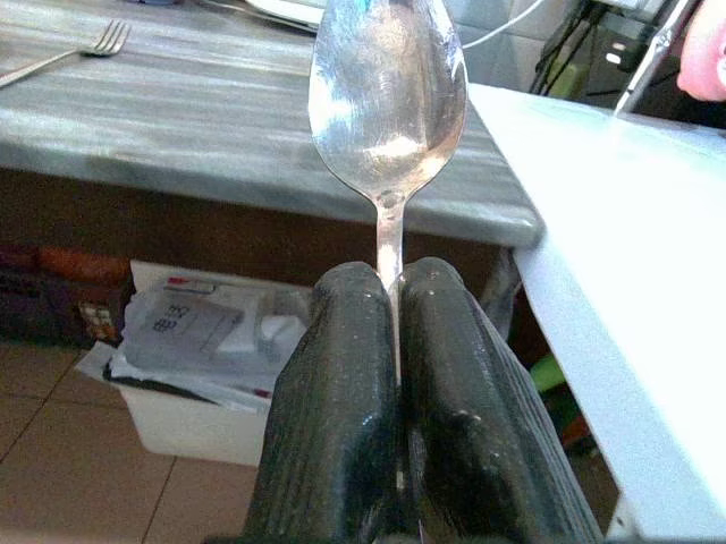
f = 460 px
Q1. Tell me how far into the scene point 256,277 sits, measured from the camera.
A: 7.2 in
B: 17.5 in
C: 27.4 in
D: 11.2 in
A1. D

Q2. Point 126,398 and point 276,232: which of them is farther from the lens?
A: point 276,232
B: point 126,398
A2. B

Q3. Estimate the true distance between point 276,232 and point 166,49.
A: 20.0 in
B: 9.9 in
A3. B

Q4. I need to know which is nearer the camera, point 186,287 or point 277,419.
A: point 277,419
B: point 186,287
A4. A

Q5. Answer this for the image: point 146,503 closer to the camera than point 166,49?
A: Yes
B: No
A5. B

